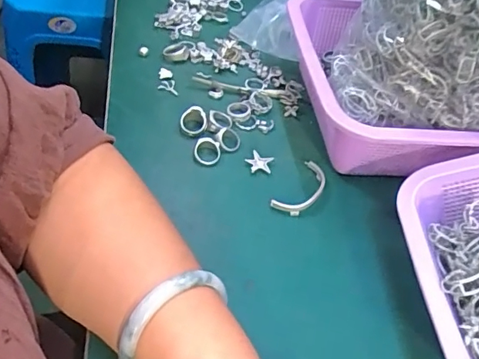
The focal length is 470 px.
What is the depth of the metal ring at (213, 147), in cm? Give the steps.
Endpoints: (207, 137), (207, 166)
Physical size ≈ 2.6 cm
Size in the image = 166 - 137 = 29 px
Distance = focal length · physical size / size in the image = 470 · 2.6 / 29 = 42.1 cm
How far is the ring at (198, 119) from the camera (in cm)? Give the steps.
Endpoints: (194, 105), (194, 137)
Physical size ≈ 2.9 cm
Size in the image = 137 - 105 = 32 px
Distance = focal length · physical size / size in the image = 470 · 2.9 / 32 = 42.6 cm
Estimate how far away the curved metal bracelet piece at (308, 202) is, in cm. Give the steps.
Endpoints: (317, 164), (277, 210)
Physical size ≈ 5.2 cm
Size in the image = √((317 - 277)² + (210 - 164)²) = 61 px
Distance = focal length · physical size / size in the image = 470 · 5.2 / 61 = 40.1 cm
